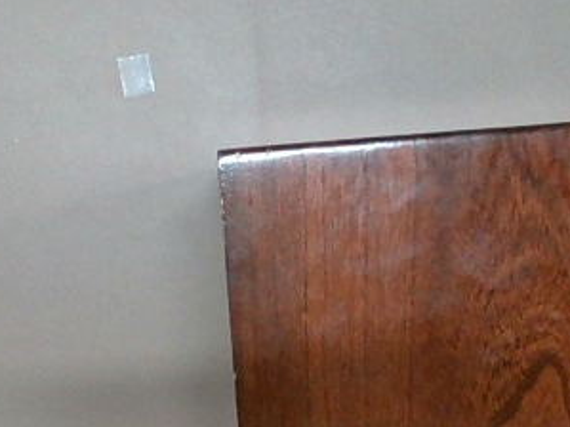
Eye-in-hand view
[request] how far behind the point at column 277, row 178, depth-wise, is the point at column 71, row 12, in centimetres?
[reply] 19.4 centimeters
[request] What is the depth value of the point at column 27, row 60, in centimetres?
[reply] 56.0 centimeters
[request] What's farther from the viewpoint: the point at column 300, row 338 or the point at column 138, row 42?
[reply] the point at column 138, row 42
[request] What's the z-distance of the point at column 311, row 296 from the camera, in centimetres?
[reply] 37.1 centimeters
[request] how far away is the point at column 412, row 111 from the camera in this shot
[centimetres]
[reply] 58.6 centimeters
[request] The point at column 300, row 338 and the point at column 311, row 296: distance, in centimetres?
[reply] 2.2 centimeters
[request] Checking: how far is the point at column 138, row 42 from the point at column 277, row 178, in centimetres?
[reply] 25.3 centimeters
